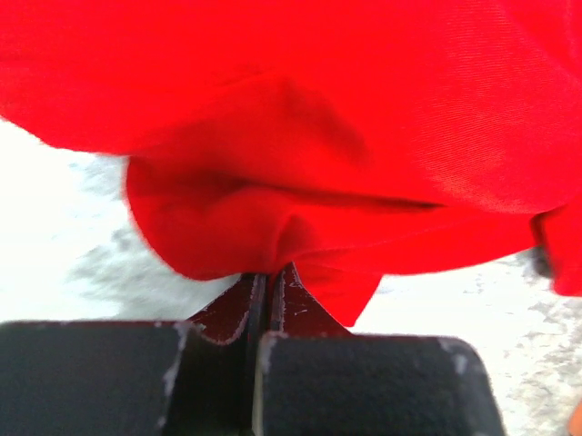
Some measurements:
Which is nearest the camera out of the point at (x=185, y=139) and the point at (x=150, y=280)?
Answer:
point at (x=185, y=139)
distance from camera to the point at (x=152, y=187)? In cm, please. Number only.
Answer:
12.2
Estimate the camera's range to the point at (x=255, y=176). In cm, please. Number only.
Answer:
12.1
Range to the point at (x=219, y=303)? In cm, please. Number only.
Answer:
9.1
